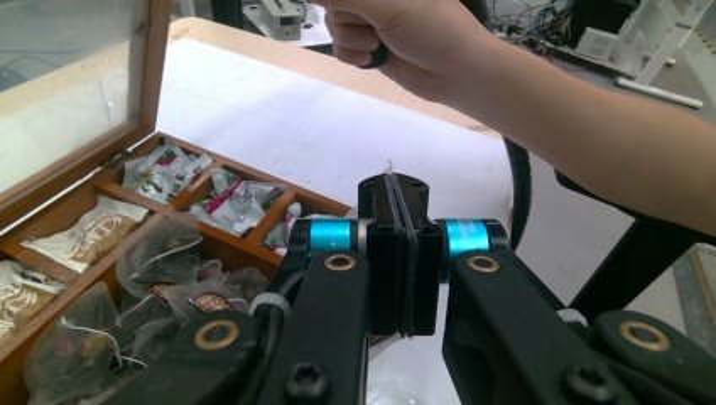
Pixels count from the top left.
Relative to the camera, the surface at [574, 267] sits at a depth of 50.4 in.
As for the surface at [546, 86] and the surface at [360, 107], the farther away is the surface at [360, 107].
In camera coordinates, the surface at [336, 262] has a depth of 3.1 in.
